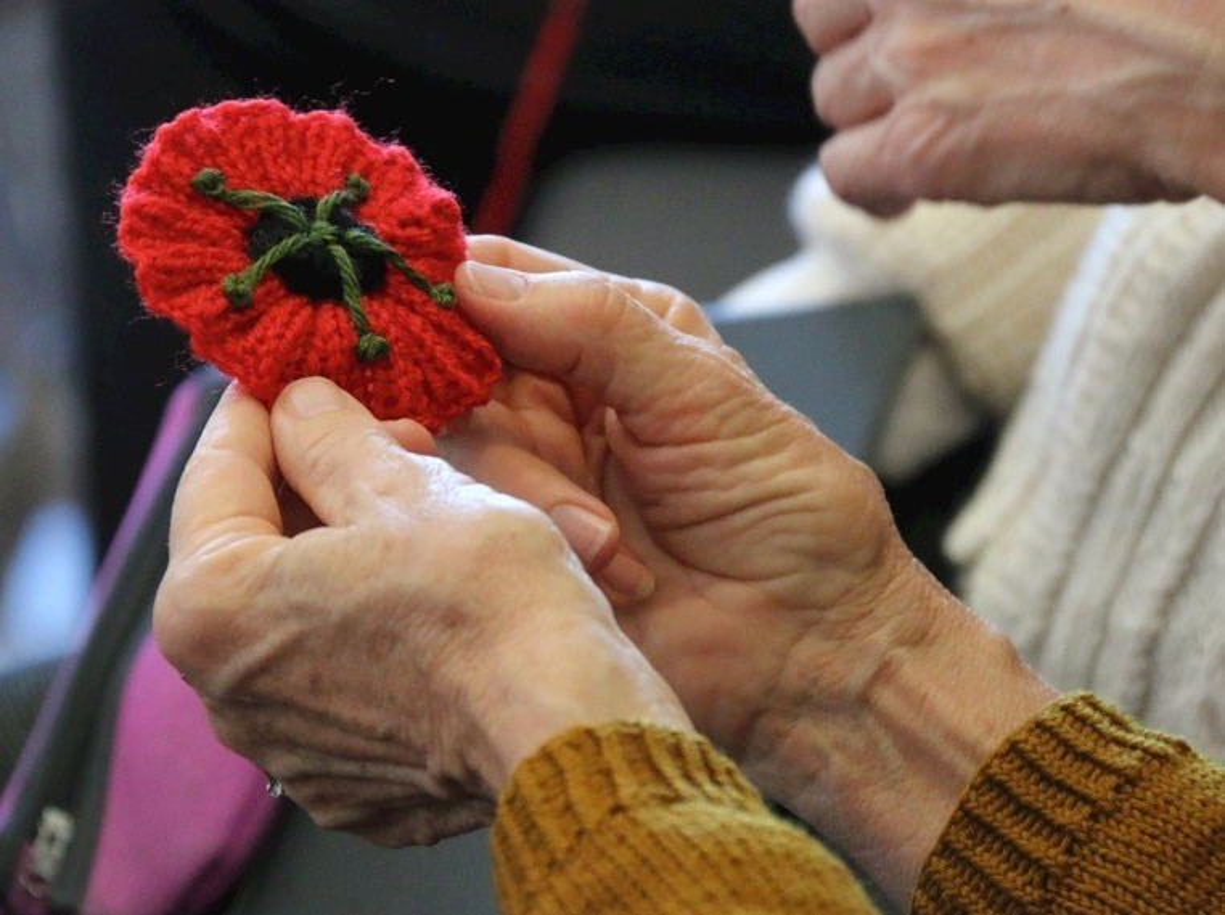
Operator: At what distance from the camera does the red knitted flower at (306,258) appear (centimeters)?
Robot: about 43.3 cm
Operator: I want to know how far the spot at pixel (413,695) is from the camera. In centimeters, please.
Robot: about 40.5 cm
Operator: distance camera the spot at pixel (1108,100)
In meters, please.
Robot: about 0.492 m
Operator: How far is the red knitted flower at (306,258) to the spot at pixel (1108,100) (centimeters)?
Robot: about 18.9 cm
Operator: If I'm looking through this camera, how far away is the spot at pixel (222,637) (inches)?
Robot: about 16.2 in
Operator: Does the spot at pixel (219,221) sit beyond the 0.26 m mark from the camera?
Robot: yes
